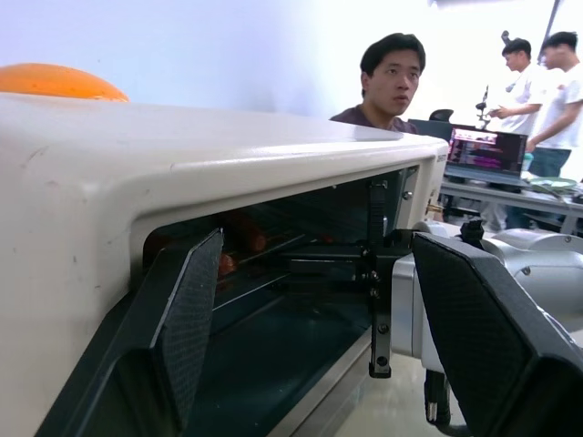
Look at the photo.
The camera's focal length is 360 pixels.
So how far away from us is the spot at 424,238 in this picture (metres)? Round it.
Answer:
0.10 m
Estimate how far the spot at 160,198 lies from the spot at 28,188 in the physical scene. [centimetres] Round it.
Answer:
3 cm
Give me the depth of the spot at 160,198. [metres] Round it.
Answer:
0.08 m
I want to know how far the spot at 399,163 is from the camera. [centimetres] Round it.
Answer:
22 cm
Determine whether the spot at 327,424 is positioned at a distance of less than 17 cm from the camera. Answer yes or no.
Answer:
no
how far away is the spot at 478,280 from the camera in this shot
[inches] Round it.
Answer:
3 in
